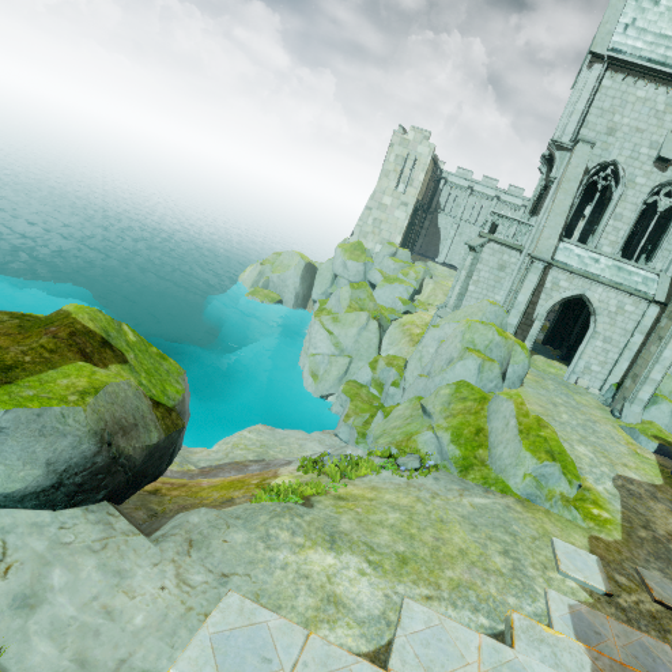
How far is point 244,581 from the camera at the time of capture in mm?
5798

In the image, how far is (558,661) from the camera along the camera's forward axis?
5596mm

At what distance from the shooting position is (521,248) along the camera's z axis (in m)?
24.6

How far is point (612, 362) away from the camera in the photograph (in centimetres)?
2319

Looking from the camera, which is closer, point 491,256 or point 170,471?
point 170,471

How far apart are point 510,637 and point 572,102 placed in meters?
25.1

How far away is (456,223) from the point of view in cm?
5886

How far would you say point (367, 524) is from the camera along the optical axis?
779 centimetres

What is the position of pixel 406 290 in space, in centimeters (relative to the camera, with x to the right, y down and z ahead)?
(731, -452, 4451)

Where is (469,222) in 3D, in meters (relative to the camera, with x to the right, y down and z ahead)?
(18.32, -15.19, 58.81)

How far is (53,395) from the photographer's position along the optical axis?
5327mm

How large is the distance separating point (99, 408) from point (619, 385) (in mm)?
25445

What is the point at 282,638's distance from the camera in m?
5.00

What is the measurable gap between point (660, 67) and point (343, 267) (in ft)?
105

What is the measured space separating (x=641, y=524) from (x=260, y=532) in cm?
1052

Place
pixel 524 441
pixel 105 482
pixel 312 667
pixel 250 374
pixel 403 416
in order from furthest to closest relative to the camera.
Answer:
pixel 250 374 > pixel 403 416 > pixel 524 441 > pixel 105 482 > pixel 312 667

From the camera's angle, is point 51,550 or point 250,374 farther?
point 250,374

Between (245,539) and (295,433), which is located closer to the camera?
(245,539)

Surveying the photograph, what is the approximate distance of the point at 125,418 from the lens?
5.95 meters

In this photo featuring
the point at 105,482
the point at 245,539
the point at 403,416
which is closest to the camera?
the point at 105,482

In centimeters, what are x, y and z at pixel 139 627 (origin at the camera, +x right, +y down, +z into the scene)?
(-218, 327, 484)

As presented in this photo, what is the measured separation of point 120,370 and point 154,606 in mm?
3409

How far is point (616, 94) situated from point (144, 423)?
26.5m
